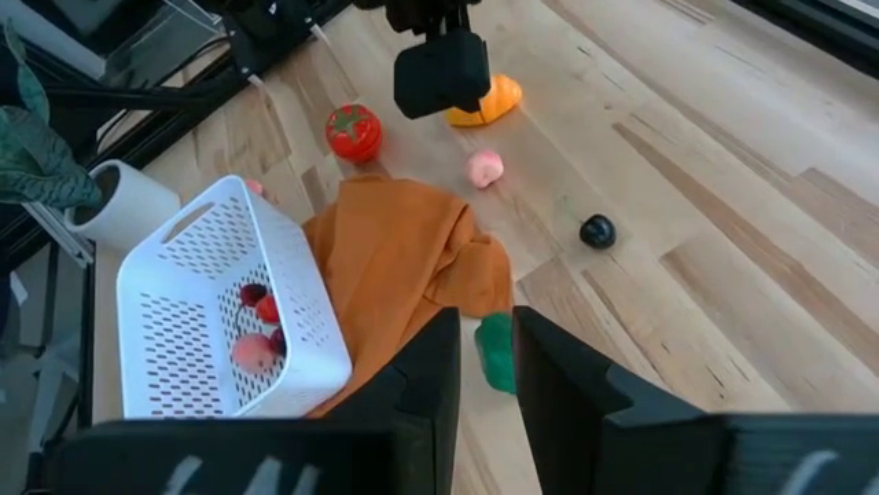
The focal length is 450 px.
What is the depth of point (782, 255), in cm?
27.6
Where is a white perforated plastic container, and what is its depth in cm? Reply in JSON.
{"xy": [230, 245], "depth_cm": 42.3}
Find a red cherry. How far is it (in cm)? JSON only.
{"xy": [254, 290], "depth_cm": 40.7}
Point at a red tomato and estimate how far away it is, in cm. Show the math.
Pixel: (352, 124)
Endpoints: (353, 105), (353, 161)
Size in the image = 161 − 105 = 56 px
Real size ≈ 5.4 cm
Distance from the camera = focal length × real size ÷ size in the image = 450 × 5.4 ÷ 56 = 43.4 cm
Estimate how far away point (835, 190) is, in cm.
27.8
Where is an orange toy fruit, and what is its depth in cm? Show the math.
Pixel: (501, 98)
Endpoints: (458, 126), (516, 81)
Size in the image = √((516 − 458)² + (126 − 81)²) = 73 px
Real size ≈ 6.5 cm
Distance from the camera = focal length × real size ÷ size in the image = 450 × 6.5 ÷ 73 = 40.1 cm
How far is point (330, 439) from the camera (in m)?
0.034
